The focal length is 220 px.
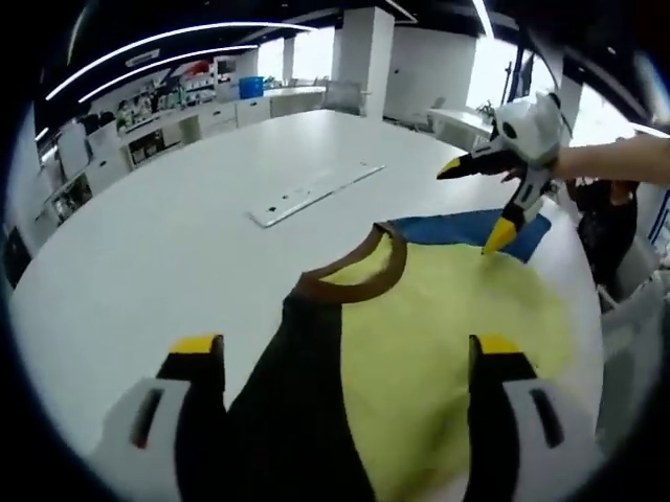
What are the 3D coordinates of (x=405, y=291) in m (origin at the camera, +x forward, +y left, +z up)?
(0.215, -0.063, -0.047)

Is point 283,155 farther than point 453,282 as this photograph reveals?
Yes

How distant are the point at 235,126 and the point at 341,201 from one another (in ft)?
6.938

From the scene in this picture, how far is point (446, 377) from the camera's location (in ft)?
0.490

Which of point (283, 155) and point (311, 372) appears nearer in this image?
point (311, 372)

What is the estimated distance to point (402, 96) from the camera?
4.108 meters

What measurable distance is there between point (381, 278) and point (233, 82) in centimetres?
279.2

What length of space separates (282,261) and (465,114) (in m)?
3.653

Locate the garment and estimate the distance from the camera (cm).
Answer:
(418, 356), 16.5 cm

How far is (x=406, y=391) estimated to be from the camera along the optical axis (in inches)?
5.59

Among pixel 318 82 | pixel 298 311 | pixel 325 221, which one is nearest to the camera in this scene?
pixel 298 311

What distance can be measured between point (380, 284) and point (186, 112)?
2714 mm

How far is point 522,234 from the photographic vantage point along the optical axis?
1.047ft

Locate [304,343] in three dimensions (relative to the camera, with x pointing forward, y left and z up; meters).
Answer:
(0.167, 0.033, -0.081)

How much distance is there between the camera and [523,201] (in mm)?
186

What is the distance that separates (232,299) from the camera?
0.196 m

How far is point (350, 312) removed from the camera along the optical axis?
19.5 cm

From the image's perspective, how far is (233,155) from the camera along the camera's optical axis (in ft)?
1.543
